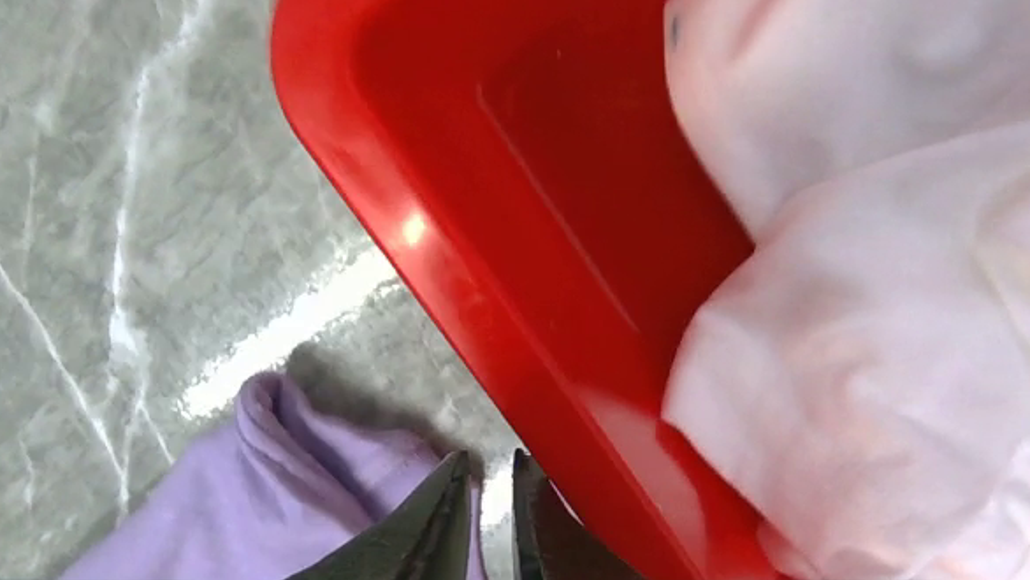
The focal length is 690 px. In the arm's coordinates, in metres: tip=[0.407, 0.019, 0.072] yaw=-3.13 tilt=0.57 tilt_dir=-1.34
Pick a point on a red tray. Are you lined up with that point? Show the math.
Red tray: pixel (519, 234)
Going straight down, the gripper lands at: (526, 388)
Error right in the image ≈ 0.005 m
Error up in the image ≈ 0.049 m
Image right, in the arm's axes = (cos(yaw), sin(yaw)) = (cos(-3.13), sin(-3.13)) = (-1.000, -0.012)
Image up, in the arm's axes = (-sin(yaw), cos(yaw)) = (0.012, -1.000)
Move = error right · image right + error up · image up = 0.005 · (-1.000, -0.012) + 0.049 · (0.012, -1.000) = (-0.004, -0.049) m
Goal = tip + move = (0.407, 0.019) + (-0.004, -0.049) = (0.403, -0.030) m
Distance to move = √((-0.004)² + (-0.049)²) = 0.049 m
Lined up (within 0.02 m)? 0.049 ≥ 0.02, so no
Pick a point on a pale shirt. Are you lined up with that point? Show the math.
Pale shirt: pixel (851, 373)
Going straight down, the gripper lands at: (526, 388)
Error right in the image ≈ 0.082 m
Error up in the image ≈ 0.015 m
Image right, in the arm's axes = (cos(yaw), sin(yaw)) = (cos(-3.13), sin(-3.13)) = (-1.000, -0.012)
Image up, in the arm's axes = (-sin(yaw), cos(yaw)) = (0.012, -1.000)
Move = error right · image right + error up · image up = 0.082 · (-1.000, -0.012) + 0.015 · (0.012, -1.000) = (-0.082, -0.016) m
Goal = tip + move = (0.407, 0.019) + (-0.082, -0.016) = (0.325, 0.003) m
Distance to move = √((-0.082)² + (-0.016)²) = 0.084 m
Lined up (within 0.02 m)? 0.084 ≥ 0.02, so no
